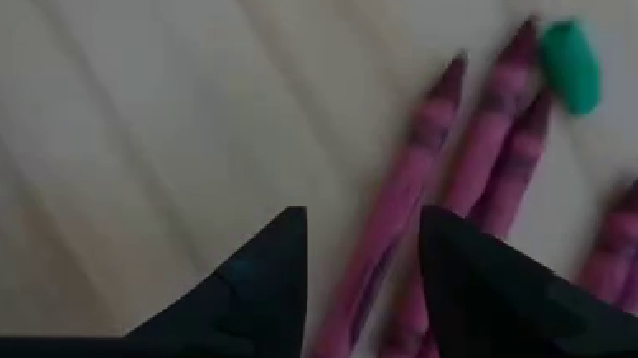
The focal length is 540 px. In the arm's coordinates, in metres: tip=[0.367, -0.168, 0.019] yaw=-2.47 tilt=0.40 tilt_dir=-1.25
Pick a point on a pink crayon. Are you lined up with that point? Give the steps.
Pink crayon: pixel (396, 207)
Going straight down, the gripper lands at: (342, 213)
Gap right in the image ≈ 0.013 m
Gap up in the image ≈ 0.001 m
Image right, in the arm's axes = (cos(yaw), sin(yaw)) = (cos(-2.47), sin(-2.47)) = (-0.783, -0.622)
Image up, in the arm's axes = (-sin(yaw), cos(yaw)) = (0.622, -0.783)
Move = gap right × image right + gap up × image up = 0.013 × (-0.783, -0.622) + 0.001 × (0.622, -0.783) = (-0.010, -0.009) m
Target = tip + move = (0.367, -0.168) + (-0.010, -0.009) = (0.357, -0.177) m
Distance to move = √((-0.010)² + (-0.009)²) = 0.013 m
Lined up (within 0.02 m)? 0.013 < 0.02, so yes
